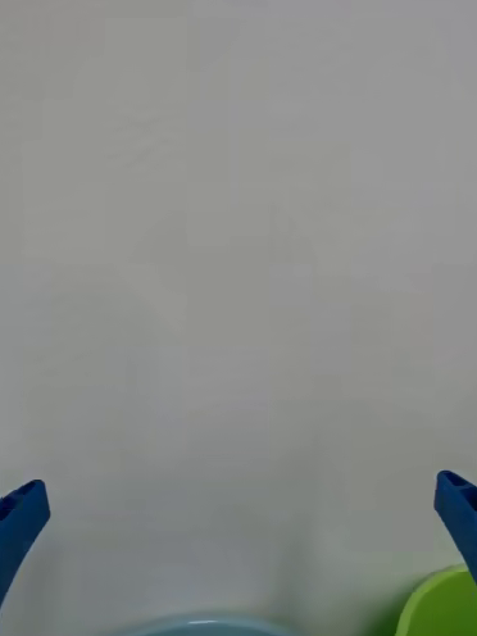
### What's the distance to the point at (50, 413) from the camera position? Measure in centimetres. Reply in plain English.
The point at (50, 413) sits 19.3 centimetres from the camera.

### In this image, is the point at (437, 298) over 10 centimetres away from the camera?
yes

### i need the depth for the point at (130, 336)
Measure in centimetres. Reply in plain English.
The depth of the point at (130, 336) is 19.2 centimetres.

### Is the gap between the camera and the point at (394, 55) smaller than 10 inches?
yes

